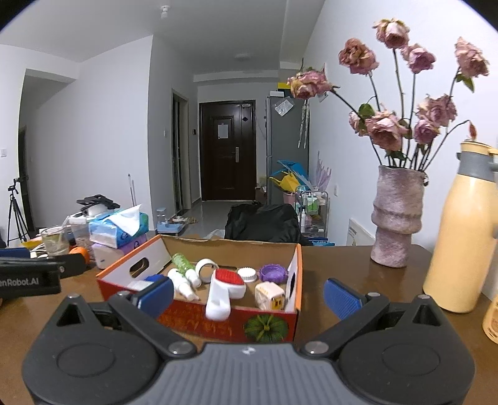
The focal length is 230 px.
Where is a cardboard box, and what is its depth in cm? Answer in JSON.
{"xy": [199, 317], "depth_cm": 29.1}
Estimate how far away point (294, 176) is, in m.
2.625
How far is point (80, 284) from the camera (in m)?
0.416
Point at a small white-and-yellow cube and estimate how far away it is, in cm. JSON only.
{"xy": [269, 296], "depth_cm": 34.5}
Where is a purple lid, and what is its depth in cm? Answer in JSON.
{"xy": [272, 273], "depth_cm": 46.2}
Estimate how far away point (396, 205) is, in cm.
44.1
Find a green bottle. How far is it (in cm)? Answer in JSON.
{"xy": [180, 260], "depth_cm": 48.4}
